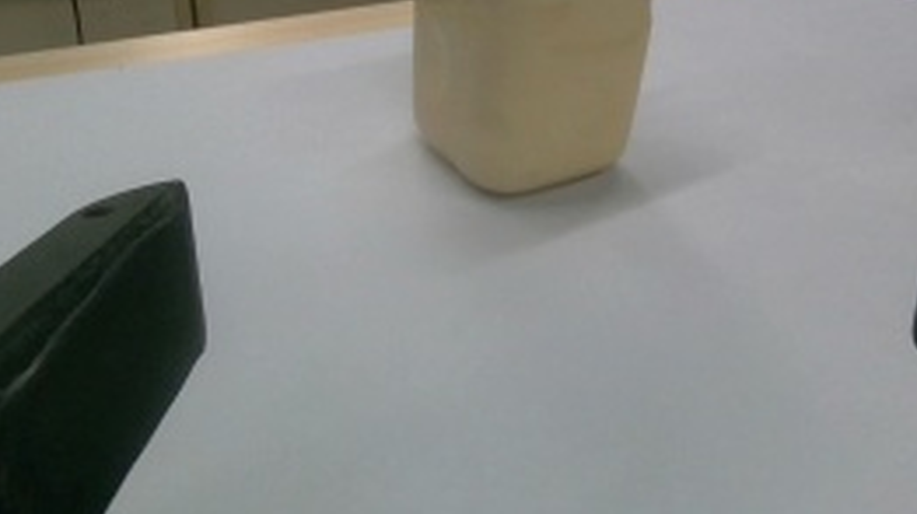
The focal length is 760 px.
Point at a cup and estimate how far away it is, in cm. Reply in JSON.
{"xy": [537, 43], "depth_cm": 28.2}
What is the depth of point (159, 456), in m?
0.204
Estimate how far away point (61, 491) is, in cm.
6.2
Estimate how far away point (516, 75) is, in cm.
28.8
